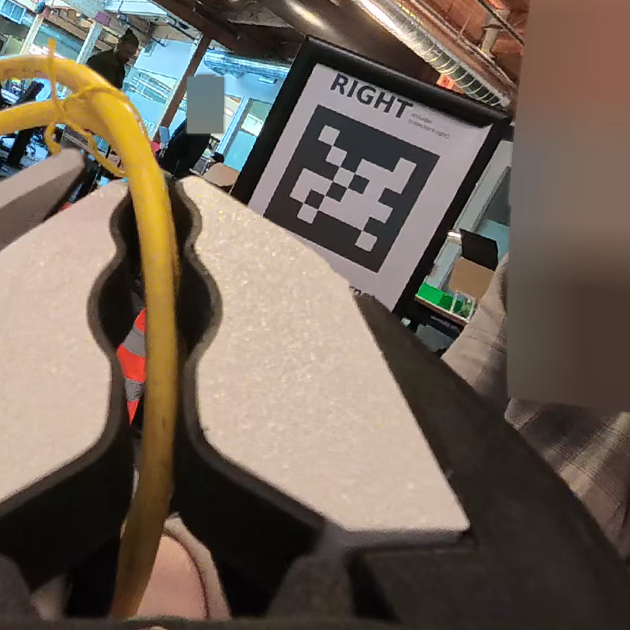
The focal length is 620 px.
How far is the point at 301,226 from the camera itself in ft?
2.53

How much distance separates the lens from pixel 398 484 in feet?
0.24

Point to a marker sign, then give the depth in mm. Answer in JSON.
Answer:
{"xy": [365, 195], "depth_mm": 760}

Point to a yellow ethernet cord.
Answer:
[159, 340]

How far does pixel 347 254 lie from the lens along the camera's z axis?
0.77m

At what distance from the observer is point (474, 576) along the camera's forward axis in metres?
0.07
